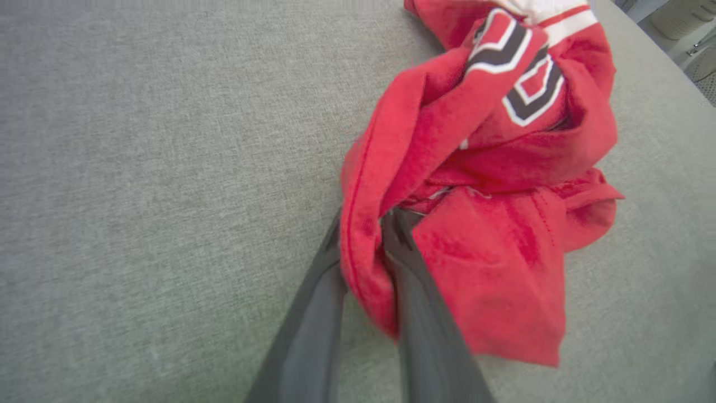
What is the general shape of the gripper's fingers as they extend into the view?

Long and tapering towards the tips.

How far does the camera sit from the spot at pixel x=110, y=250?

About 10.2 centimetres

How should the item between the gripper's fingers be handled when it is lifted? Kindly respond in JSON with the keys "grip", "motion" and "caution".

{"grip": "Pinch a thick fold securely between the fingers", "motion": "Lift slowly and let the loose fabric hang freely", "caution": "Avoid sudden pulling, as the soft fabric may slip or stretch"}

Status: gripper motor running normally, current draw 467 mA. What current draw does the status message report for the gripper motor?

The reported current draw is 467 mA.

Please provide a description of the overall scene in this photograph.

A crumpled red cloth item with white and dark markings lies on a grey, fabric-like surface. Two dark gripper fingers extend from the bottom of the view and meet at one fold of the cloth. Part of a pale object is visible beyond the surface in the upper right corner.

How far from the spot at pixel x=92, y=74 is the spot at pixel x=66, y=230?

About 8.1 centimetres

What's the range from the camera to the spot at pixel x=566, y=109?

About 11.2 centimetres

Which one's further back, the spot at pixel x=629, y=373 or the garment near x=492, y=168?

The spot at pixel x=629, y=373

